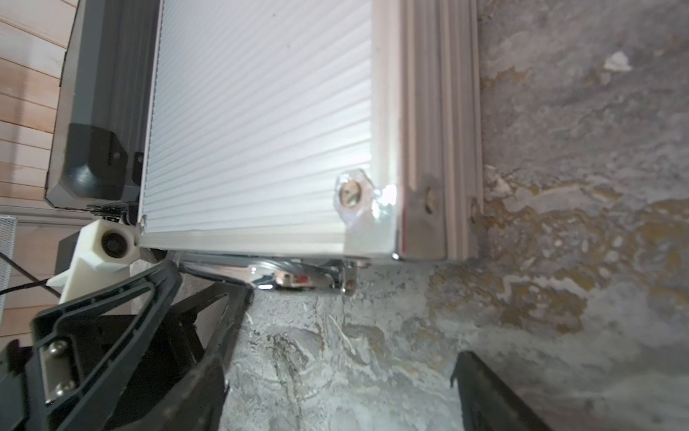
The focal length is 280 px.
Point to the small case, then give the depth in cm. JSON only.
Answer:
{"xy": [261, 112], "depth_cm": 10.3}

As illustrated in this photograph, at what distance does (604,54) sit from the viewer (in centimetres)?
8.9

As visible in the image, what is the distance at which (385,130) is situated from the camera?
0.216 feet

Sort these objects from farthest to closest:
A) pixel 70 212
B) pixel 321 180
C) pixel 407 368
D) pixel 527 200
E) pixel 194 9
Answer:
pixel 70 212 > pixel 194 9 > pixel 407 368 > pixel 527 200 > pixel 321 180

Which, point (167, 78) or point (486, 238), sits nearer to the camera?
point (486, 238)

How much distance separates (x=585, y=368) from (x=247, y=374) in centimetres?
19.7

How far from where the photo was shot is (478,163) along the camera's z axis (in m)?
0.101

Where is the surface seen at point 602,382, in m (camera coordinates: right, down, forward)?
(0.076, 0.045, 0.083)

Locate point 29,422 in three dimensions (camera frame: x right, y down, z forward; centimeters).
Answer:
(-14.9, 9.1, 13.5)

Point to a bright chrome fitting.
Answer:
(301, 278)

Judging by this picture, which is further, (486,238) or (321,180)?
(486,238)

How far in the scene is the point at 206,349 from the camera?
196mm

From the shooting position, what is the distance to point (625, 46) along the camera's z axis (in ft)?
0.281

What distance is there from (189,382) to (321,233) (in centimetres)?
5.4

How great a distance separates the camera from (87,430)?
141 millimetres

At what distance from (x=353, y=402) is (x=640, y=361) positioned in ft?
0.366

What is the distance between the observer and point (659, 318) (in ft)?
0.253

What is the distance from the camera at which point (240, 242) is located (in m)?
0.104

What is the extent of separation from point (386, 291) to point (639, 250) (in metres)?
0.088
